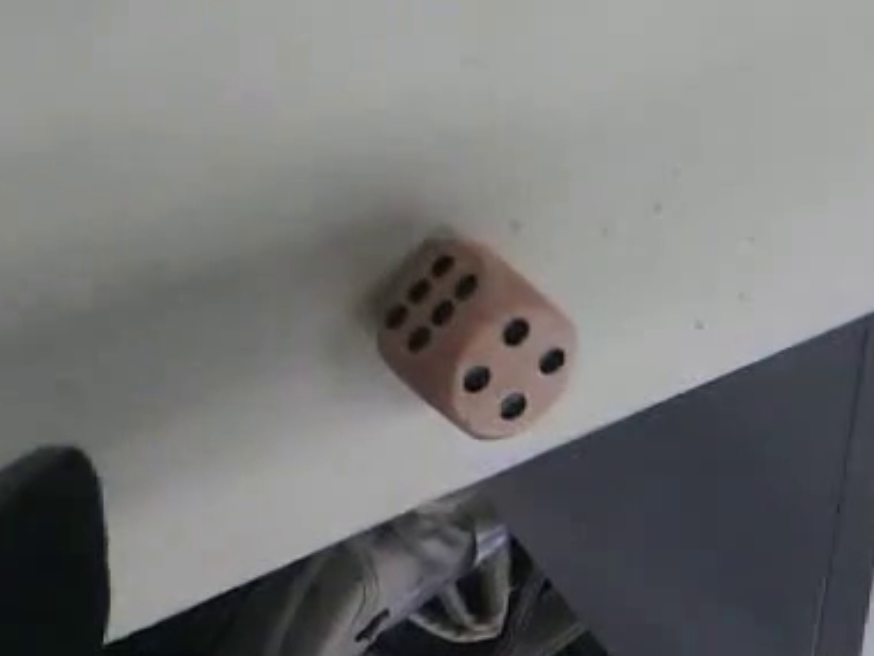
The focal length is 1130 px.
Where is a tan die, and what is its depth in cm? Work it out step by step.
Position in the image: (474, 334)
Opposite edges: (394, 272), (552, 403)
Apparent span = √((552 - 394)² + (403 - 272)²) = 205 px
True span ≈ 4.0 cm
Depth = focal length × true span / apparent span = 1130 × 4.0 / 205 = 22.0 cm
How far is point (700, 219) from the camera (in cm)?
26.0
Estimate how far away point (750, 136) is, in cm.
25.8
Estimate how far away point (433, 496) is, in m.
0.254
